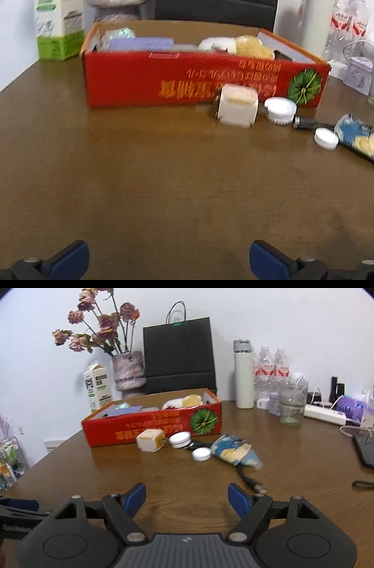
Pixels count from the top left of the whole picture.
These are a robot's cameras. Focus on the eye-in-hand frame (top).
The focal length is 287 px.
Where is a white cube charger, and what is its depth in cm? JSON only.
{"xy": [237, 105], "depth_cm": 29.8}
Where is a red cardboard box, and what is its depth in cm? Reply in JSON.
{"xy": [204, 86], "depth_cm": 32.2}
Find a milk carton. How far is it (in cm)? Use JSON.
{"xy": [58, 2], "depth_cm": 40.8}
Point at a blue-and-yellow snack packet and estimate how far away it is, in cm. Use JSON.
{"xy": [363, 141], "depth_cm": 28.0}
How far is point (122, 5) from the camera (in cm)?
48.9
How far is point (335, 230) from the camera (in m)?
0.196
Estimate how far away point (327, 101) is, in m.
0.408
